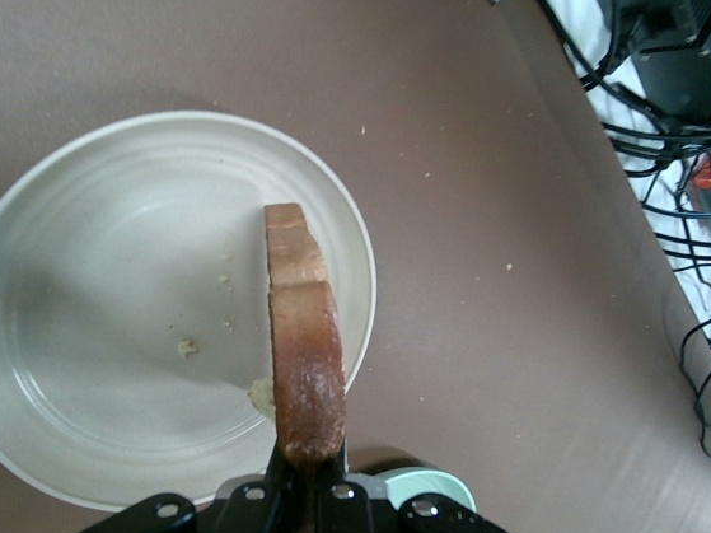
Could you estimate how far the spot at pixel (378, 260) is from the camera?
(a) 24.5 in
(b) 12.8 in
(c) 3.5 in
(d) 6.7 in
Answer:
(b) 12.8 in
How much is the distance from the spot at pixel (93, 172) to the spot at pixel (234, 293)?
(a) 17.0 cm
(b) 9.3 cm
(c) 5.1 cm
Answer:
(b) 9.3 cm
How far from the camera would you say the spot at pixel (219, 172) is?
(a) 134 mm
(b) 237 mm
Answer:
(b) 237 mm
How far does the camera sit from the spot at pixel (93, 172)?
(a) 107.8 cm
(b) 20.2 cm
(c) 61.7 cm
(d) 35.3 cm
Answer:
(b) 20.2 cm
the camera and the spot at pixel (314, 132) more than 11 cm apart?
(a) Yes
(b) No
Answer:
(a) Yes
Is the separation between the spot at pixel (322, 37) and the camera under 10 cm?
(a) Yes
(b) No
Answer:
(b) No
